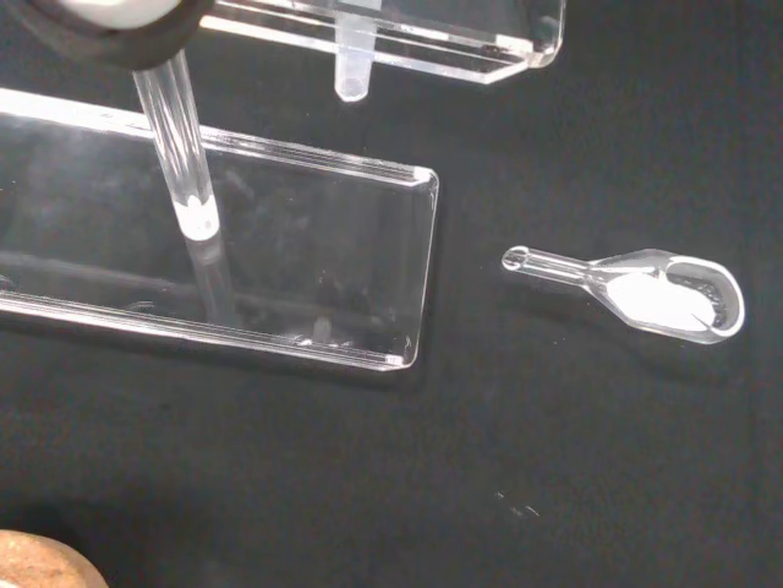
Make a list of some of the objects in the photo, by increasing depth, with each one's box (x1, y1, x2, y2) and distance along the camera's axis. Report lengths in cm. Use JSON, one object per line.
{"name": "clear rectangular tray", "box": [202, 0, 565, 85], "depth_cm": 14.7}
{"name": "translucent plastic tube", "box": [133, 51, 240, 327], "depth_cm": 22.6}
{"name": "round cork", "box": [0, 530, 108, 588], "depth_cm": 24.2}
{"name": "clear rectangular tray", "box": [0, 88, 438, 371], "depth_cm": 32.5}
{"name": "clear glass scoop", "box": [503, 246, 745, 344], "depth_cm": 32.9}

